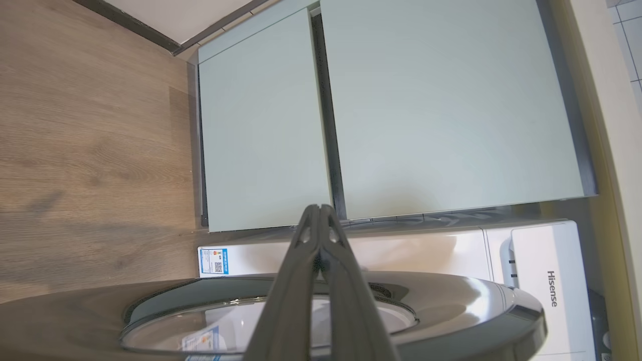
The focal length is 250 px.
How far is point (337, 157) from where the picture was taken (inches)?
I'd say 19.5 inches.

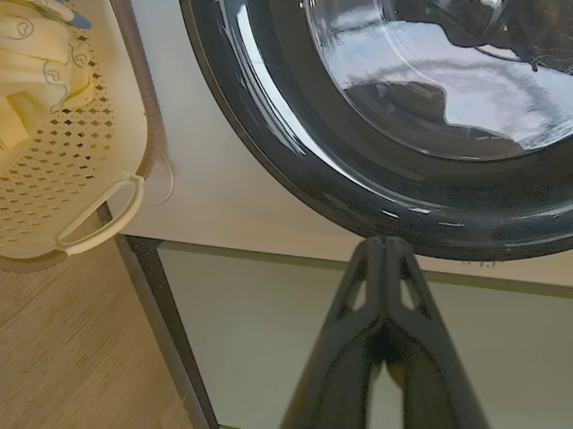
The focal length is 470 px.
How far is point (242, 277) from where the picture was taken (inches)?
I'd say 24.7 inches.

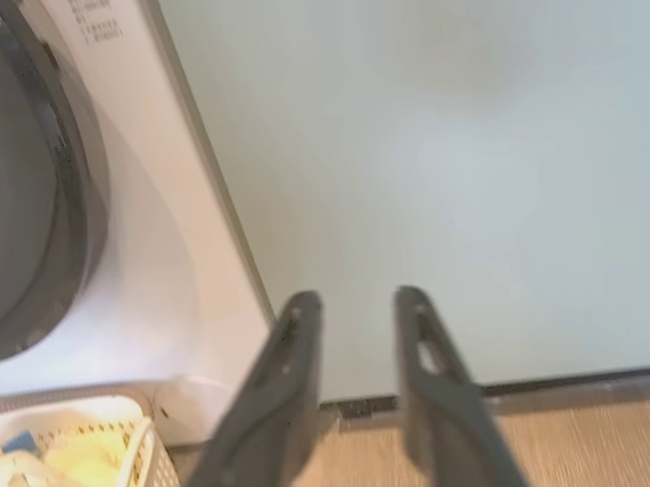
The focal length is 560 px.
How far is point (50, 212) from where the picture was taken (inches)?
I'd say 17.6 inches.

